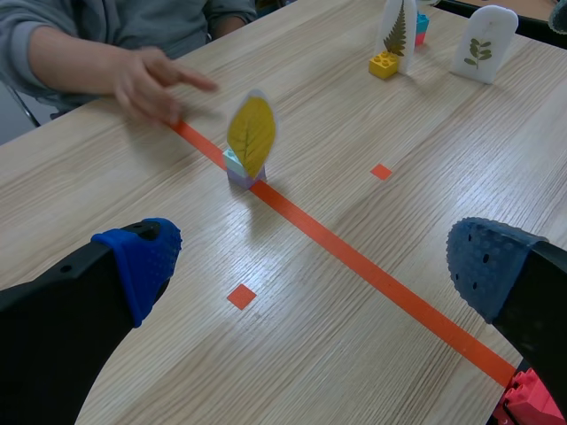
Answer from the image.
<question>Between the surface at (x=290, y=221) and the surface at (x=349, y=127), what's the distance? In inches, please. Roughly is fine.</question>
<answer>7 inches</answer>
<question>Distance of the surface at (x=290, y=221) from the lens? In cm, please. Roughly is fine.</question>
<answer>37 centimeters</answer>
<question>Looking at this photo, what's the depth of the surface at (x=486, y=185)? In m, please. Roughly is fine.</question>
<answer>0.39 meters</answer>
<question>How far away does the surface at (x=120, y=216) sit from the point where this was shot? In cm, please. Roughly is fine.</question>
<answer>38 centimeters</answer>
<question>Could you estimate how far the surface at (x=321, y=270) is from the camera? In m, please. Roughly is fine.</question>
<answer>0.34 meters</answer>
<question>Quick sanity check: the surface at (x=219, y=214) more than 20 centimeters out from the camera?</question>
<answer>Yep</answer>
